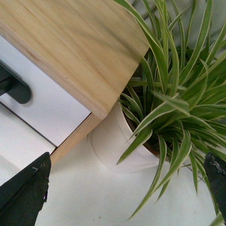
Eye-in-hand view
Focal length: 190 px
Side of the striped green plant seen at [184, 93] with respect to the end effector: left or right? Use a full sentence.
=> To line up with the striped green plant seen at [184, 93], the gripper must shift right.
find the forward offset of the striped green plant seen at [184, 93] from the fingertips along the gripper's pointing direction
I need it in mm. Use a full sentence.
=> The striped green plant seen at [184, 93] lies ahead of the gripper tips, along the gripper axis, by 164mm.
